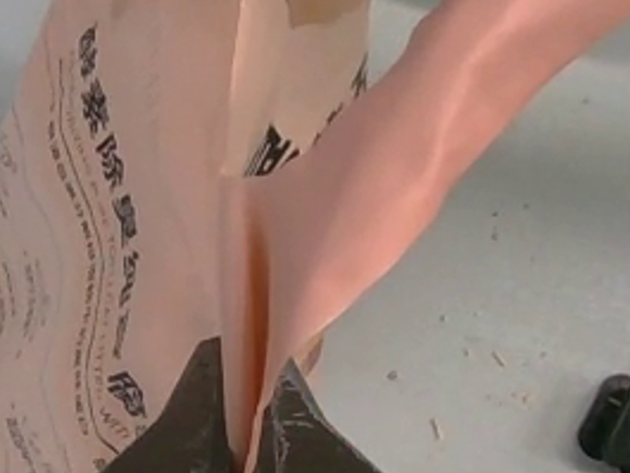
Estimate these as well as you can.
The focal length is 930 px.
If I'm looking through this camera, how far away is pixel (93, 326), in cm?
18.6 centimetres.
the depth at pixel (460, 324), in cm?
It's about 39.1 centimetres away.
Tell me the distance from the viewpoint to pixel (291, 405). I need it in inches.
I'd estimate 4.5 inches.
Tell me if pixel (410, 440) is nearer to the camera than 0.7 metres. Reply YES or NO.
YES
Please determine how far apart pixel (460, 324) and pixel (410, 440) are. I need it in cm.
Straight line: 5.2 centimetres.
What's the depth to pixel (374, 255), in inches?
Somewhere near 3.8 inches.
